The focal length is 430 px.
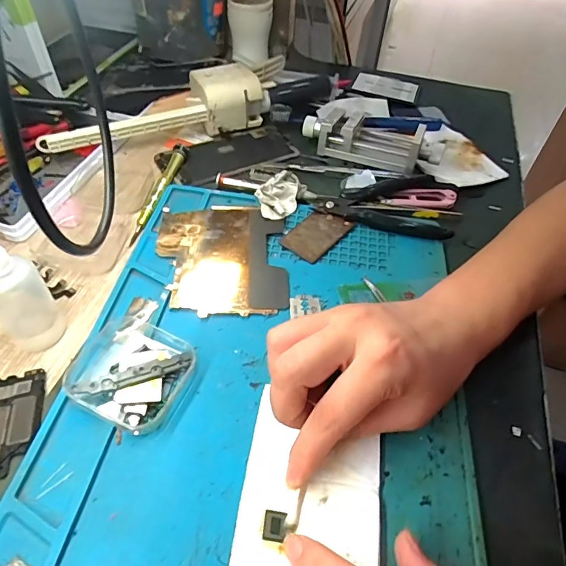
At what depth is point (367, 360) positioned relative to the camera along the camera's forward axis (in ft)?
0.710

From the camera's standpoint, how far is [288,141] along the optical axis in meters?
0.461

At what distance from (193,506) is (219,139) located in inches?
13.82

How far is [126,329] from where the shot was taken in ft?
0.961

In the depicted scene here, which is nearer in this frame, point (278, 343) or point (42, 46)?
point (278, 343)

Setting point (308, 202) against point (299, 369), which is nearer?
point (299, 369)

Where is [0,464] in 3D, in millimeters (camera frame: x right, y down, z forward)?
(-155, 100, 238)

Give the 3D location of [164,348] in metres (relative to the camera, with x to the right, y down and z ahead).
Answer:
(-0.078, 0.043, 0.283)

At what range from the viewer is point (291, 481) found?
0.231m

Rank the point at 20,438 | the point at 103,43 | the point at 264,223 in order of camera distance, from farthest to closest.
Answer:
the point at 103,43 → the point at 264,223 → the point at 20,438

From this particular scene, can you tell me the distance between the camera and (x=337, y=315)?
240mm

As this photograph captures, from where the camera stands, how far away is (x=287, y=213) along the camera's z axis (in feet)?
1.258

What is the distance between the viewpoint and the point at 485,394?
0.913ft

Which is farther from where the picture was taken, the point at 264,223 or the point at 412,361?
the point at 264,223

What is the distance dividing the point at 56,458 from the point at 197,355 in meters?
0.096

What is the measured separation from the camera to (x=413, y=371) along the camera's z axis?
21.9 cm

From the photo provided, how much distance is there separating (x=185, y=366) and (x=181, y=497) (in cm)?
7.7

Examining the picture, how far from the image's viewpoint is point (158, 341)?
28.5 centimetres

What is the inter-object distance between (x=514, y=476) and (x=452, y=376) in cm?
7.1

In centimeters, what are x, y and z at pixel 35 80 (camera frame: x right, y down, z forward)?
(-25.6, -21.0, 44.8)

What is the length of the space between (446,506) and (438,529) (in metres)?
0.013

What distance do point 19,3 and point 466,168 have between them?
452 mm

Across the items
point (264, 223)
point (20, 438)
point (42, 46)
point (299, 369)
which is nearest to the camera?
point (299, 369)
